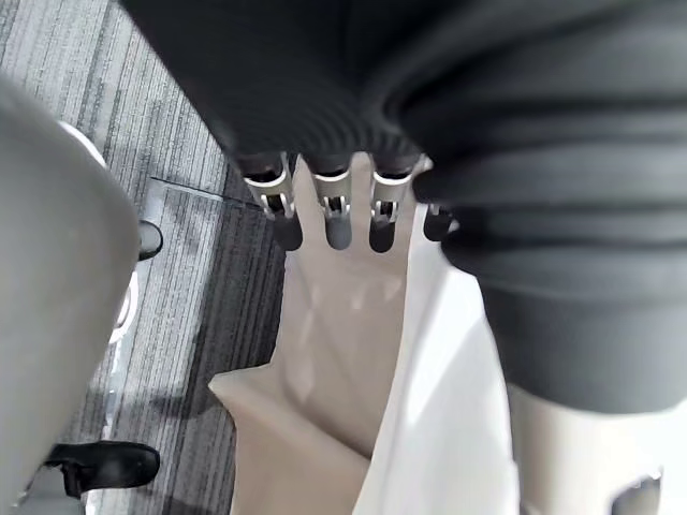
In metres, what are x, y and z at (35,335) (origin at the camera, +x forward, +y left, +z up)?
(0.153, 0.150, -0.032)

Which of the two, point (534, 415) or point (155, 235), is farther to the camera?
point (155, 235)

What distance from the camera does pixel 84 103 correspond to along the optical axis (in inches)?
19.95

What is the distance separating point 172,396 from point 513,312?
2.192 ft

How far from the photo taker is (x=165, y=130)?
0.543 metres

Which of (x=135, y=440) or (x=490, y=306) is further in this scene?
(x=135, y=440)

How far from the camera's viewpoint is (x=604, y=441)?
0.202 ft

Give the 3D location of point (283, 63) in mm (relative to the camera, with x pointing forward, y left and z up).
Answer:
(60, 13, 37)

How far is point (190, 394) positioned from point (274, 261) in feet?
0.932

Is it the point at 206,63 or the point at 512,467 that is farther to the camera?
the point at 512,467

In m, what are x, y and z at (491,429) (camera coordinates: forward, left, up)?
(0.183, -0.078, -0.091)

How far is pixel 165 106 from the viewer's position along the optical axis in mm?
541

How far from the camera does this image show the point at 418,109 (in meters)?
0.058

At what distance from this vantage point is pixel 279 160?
111 millimetres

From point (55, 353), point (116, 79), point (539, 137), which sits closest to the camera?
point (539, 137)

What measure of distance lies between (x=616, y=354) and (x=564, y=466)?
2.8 cm

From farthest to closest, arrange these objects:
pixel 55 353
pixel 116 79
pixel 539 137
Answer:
pixel 116 79 > pixel 55 353 > pixel 539 137

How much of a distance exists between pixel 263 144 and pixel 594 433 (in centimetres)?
9.6

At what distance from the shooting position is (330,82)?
6.2cm

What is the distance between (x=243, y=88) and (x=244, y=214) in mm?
554

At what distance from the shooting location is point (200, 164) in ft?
1.843

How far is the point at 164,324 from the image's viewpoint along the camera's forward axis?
0.568 metres

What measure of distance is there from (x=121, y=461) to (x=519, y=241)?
2.124 feet
